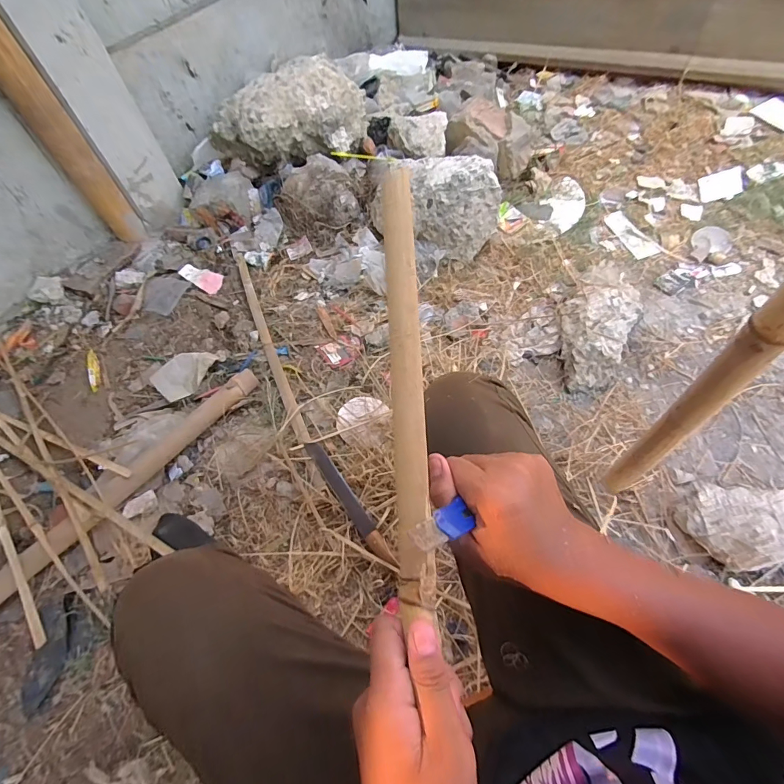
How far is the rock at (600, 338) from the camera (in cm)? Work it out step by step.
Edges: (599, 287), (599, 391)
True span ≈ 24.3 cm
Apparent span = 391 - 287 = 104 px
Focal length ≈ 410 px
Depth = focal length × true span / apparent span = 410 × 24.3 / 104 = 95.8 cm
